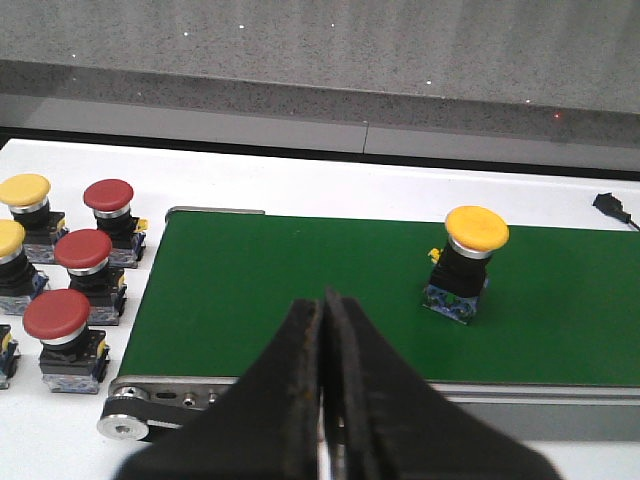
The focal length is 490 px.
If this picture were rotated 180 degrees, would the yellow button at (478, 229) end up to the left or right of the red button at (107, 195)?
left
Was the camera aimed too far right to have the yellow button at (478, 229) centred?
no
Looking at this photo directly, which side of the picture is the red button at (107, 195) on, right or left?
left
